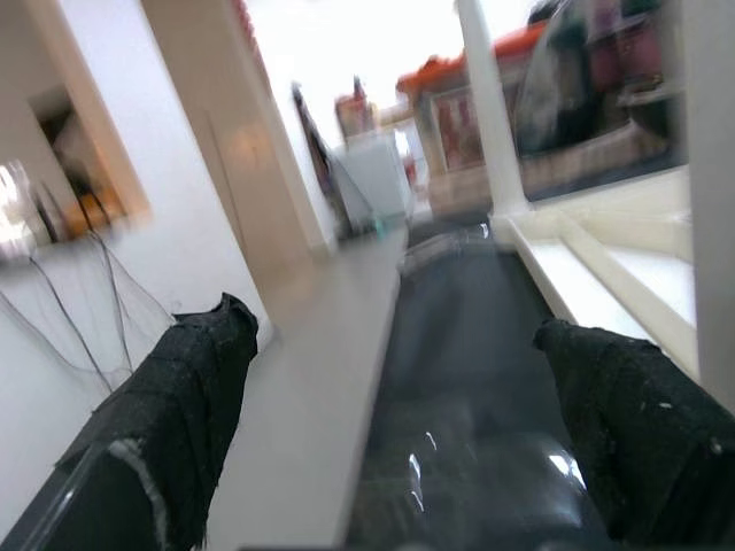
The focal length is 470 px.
Prompt: Is point (493, 297) further back in the scene than point (593, 363)? Write 1 for yes and 0 for no.
Response: 1

Prompt: the camera and point (433, 431) more than 21 cm apart? Write 1 for yes and 0 for no.
Response: 1

Prompt: Let me know the depth of point (412, 296).
Response: about 51.7 cm

Prompt: Let me know whether point (388, 355) is farther from the camera than 26 cm. Write 1 for yes and 0 for no.
Response: 1

Prompt: Quick check: how far is point (493, 297) from point (593, 363)?
Response: about 37.6 cm

Prompt: How far away from the viewer does point (455, 361) sit?
Response: about 36.1 cm

